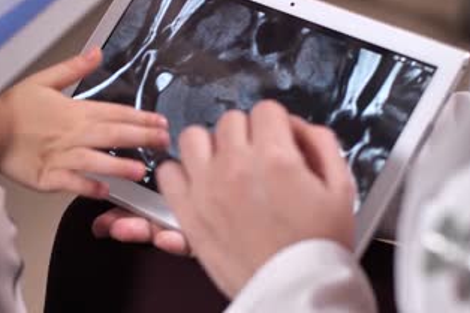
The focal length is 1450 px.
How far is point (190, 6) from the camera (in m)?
1.037
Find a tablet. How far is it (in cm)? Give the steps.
Position in the image: (256, 59)
Edges: (95, 35), (439, 107)
Apparent size = sqrt((439 - 95)**2 + (107 - 35)**2) = 351 px
Real size ~ 24.5 cm
Depth = focal length * real size / apparent size = 1450 * 24.5 / 351 = 101.2 cm
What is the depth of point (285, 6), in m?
1.016
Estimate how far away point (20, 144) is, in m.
0.979
